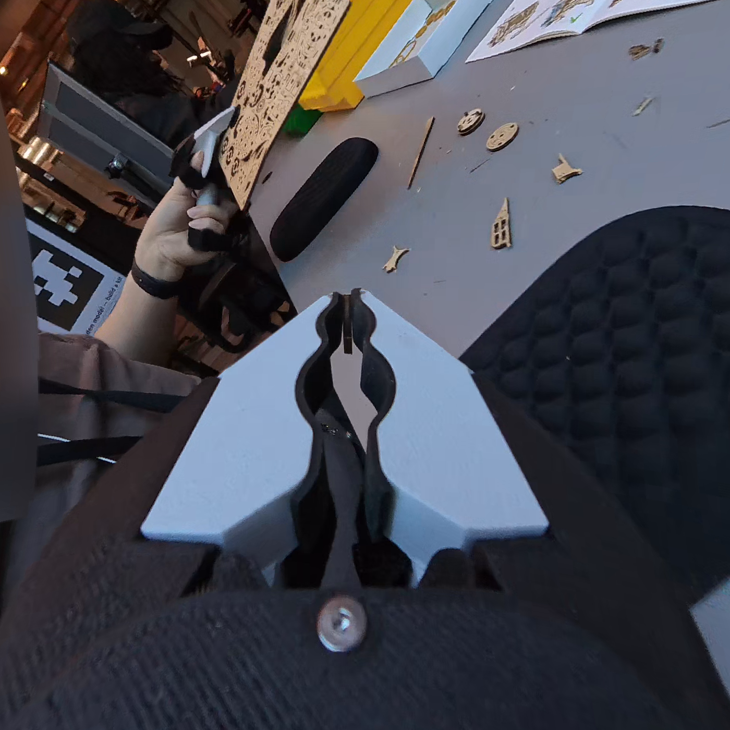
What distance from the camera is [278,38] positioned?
1.181ft

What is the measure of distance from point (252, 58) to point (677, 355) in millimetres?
466

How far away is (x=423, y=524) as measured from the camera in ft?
0.23

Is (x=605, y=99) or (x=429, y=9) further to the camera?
(x=429, y=9)

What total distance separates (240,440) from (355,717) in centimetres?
4.6

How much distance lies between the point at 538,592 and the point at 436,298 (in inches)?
9.60

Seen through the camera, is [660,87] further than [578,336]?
Yes

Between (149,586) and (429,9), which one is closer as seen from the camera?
(149,586)

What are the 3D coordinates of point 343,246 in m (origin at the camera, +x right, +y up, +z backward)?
(-0.024, 0.127, -0.432)

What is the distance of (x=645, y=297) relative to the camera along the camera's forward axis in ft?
0.57

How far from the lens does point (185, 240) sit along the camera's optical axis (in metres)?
0.47

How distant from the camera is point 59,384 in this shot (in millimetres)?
348

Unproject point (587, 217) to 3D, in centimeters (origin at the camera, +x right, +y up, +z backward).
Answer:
(12.3, 8.3, -23.3)

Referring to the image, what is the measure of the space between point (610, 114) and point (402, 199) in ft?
0.59

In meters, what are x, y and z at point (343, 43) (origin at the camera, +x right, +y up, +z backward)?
(-0.034, 0.483, -0.588)

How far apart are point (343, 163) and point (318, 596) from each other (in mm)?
520

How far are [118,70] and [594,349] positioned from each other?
1.22 meters

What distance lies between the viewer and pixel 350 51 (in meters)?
0.60

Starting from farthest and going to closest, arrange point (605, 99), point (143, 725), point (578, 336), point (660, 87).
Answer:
point (605, 99), point (660, 87), point (578, 336), point (143, 725)

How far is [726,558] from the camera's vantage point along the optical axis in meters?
0.13

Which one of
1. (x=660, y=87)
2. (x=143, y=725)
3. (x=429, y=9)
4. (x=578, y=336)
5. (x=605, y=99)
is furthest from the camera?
(x=429, y=9)

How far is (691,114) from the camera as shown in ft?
0.71

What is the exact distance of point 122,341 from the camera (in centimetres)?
52.3
